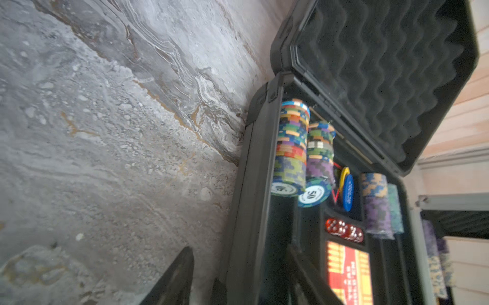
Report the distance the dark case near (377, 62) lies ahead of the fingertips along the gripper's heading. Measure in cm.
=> 18 cm.
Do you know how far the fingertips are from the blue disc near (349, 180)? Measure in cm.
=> 20 cm.
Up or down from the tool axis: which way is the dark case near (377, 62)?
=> Up.
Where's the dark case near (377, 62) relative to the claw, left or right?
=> Right.
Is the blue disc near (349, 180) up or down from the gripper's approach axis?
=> Down.
